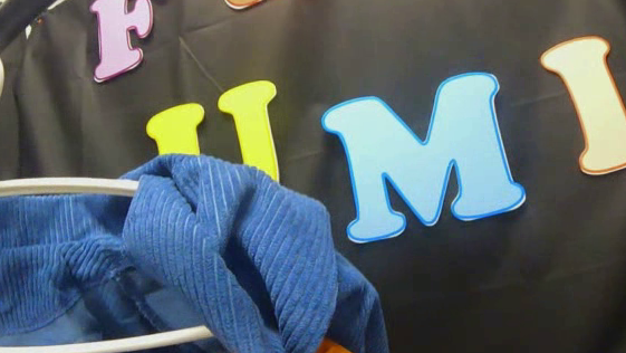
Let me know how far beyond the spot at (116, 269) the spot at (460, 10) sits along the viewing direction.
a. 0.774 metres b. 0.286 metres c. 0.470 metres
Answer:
c
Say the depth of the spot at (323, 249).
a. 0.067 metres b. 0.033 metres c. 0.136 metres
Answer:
c
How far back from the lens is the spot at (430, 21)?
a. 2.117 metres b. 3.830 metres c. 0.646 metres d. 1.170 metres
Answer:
c
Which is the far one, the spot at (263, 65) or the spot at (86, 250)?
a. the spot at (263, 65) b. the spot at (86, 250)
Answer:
a
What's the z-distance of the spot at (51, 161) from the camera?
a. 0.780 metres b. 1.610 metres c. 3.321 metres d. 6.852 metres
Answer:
a
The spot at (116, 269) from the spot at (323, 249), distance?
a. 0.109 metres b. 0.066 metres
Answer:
a
